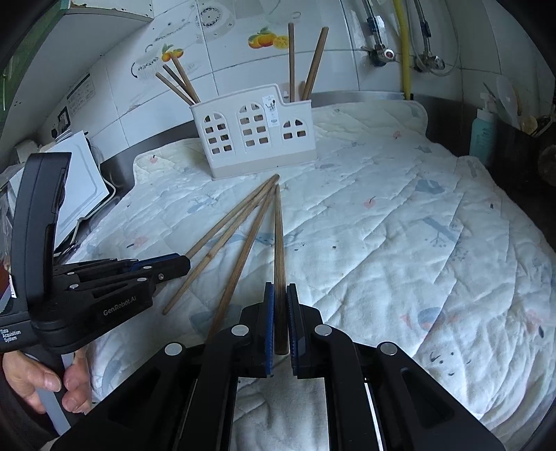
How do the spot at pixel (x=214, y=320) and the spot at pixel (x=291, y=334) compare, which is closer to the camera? the spot at pixel (x=291, y=334)
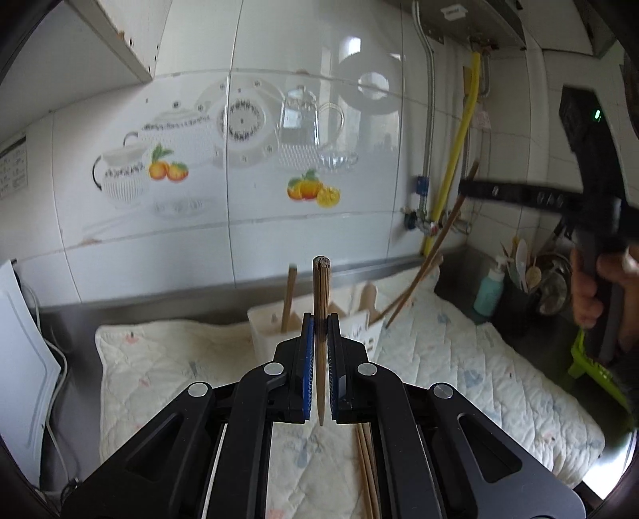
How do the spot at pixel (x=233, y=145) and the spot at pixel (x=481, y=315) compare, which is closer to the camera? the spot at pixel (x=233, y=145)
